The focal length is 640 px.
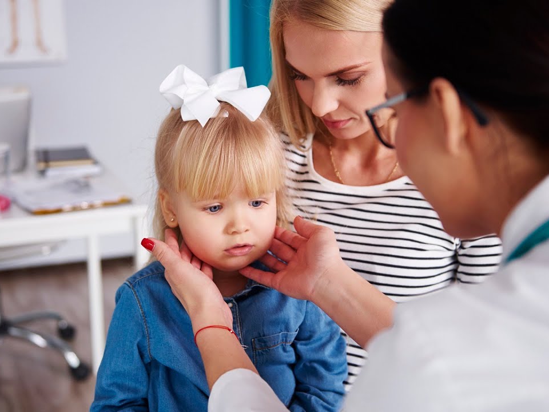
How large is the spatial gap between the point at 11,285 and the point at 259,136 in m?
3.10

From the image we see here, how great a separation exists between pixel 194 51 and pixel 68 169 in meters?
1.63

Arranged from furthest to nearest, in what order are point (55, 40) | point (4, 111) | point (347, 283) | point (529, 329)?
point (55, 40)
point (4, 111)
point (347, 283)
point (529, 329)

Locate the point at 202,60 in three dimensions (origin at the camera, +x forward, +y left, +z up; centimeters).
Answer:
(424, 47, 96)

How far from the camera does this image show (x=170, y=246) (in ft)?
4.17

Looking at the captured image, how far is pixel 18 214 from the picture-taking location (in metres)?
2.41

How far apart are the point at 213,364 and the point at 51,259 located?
345cm

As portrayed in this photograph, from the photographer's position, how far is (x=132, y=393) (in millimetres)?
1226

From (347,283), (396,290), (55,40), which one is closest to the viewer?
(347,283)

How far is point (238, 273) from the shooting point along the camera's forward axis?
1401 mm

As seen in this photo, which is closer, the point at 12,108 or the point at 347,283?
the point at 347,283

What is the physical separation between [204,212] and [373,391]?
625mm

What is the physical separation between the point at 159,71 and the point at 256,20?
95 cm

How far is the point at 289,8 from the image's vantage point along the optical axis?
137cm

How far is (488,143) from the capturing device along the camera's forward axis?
0.75 metres

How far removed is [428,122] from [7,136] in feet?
7.72

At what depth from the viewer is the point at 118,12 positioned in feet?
12.9

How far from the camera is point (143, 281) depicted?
129 cm

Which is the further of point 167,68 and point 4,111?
point 167,68

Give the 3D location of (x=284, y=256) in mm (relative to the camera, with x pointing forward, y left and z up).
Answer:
(1304, -20, -102)

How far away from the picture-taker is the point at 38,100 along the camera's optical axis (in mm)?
3839

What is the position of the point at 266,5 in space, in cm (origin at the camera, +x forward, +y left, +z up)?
(320, 4, 100)

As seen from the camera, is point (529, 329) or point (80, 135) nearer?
point (529, 329)
